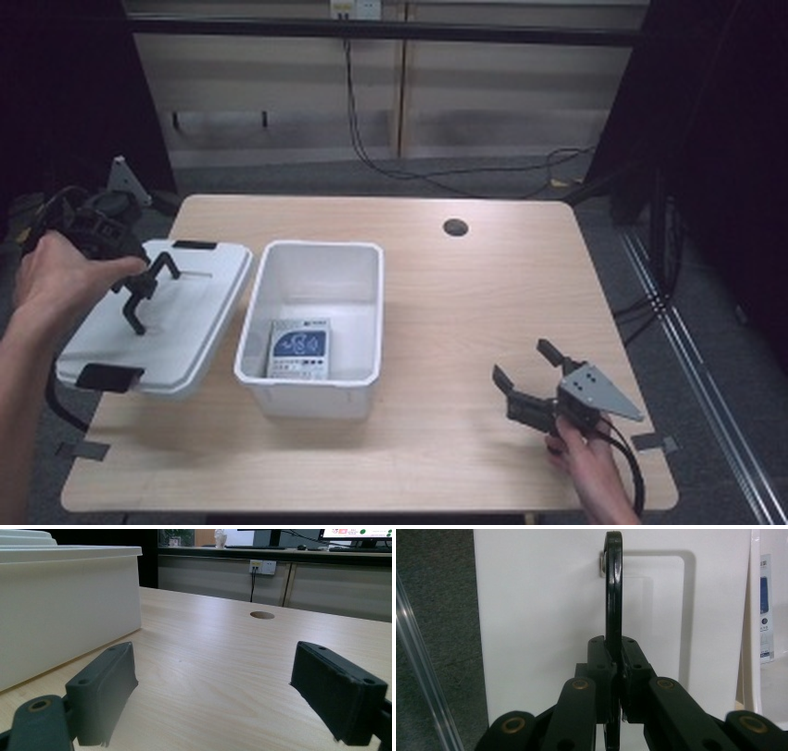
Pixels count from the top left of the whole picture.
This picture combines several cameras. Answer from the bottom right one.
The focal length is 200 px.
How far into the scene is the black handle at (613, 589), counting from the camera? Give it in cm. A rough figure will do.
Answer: Roughly 9 centimeters.
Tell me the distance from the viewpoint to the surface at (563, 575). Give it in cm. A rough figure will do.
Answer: I'd estimate 16 centimeters.
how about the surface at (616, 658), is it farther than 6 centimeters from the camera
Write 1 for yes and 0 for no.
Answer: 1
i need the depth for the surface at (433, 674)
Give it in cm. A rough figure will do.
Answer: About 91 centimeters.
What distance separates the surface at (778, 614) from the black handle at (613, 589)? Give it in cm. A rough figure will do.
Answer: Just about 34 centimeters.
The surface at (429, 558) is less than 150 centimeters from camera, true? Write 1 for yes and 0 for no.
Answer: 1
